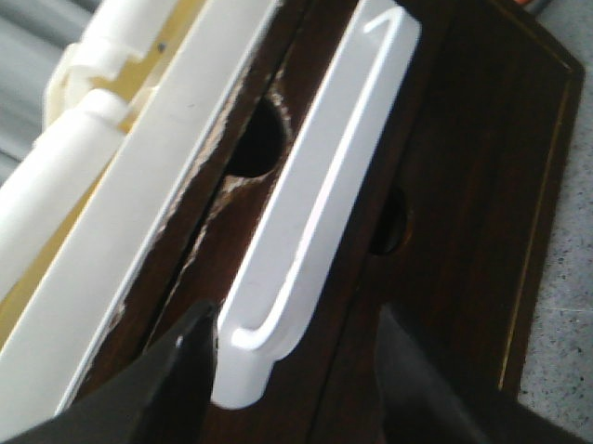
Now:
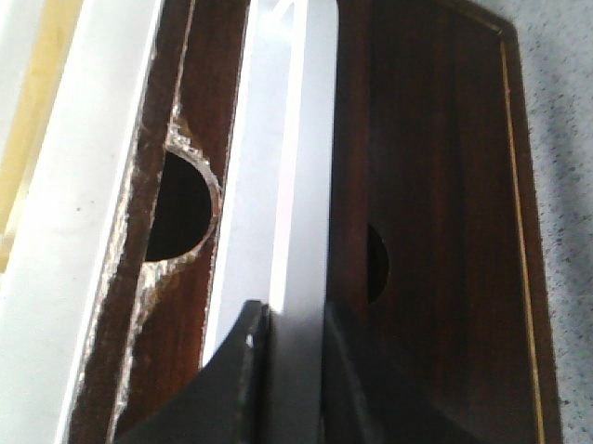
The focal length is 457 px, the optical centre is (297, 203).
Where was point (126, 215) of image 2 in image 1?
[226, 121]
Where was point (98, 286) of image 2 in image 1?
[190, 168]
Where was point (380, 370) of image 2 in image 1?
on the gripper
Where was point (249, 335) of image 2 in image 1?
on the gripper
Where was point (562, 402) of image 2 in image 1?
[521, 391]
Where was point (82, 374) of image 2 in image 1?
[162, 228]
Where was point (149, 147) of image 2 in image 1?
[256, 74]
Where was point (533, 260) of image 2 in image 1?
[534, 270]
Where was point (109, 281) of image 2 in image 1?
[200, 166]
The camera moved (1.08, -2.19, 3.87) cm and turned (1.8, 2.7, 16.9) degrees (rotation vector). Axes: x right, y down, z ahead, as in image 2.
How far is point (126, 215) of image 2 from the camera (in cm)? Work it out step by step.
Same point in image 1: (226, 121)
Lens distortion: small
Without the rotation = (226, 121) rotated by (-1.8, -2.7, -16.9) degrees = (186, 162)
Disparity in x = 186 - 126 = 60 px
Pixels from centre = 186 - 297 = -111 px
Depth = (focal length * move right - pixels from centre * move ahead) / disparity = (457 * 1.08 - (-111) * 3.87) / 60 = (493.56 - (-429.57)) / 60 = 923.13 / 60 = 15.4 cm
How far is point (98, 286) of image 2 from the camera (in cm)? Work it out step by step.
Same point in image 1: (190, 168)
Lens distortion: small
Without the rotation = (190, 168) rotated by (-1.8, -2.7, -16.9) degrees = (164, 218)
Disparity in y = 218 - 286 = -68 px
Pixels from centre = 218 - 203 = 15 px
Depth = (focal length * move down - pixels from centre * move ahead) / disparity = (457 * (-2.19) - 15 * 3.87) / (-68) = (-1000.83 - 58.05) / (-68) = -1058.88 / (-68) = 15.6 cm
